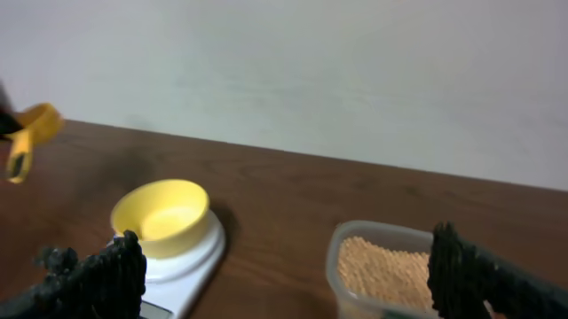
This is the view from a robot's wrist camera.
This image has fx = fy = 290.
side shift to align with the bowl at (161, 211) ... 17.9 cm left
finger alignment to the scale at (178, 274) ... 12.6 cm left and 20.3 cm down
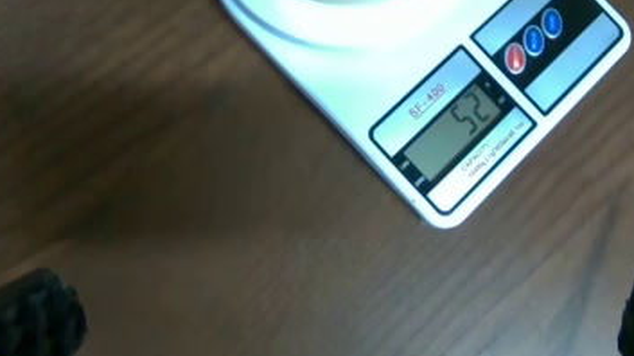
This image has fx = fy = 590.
side shift to align with the display ... 5.4 cm right
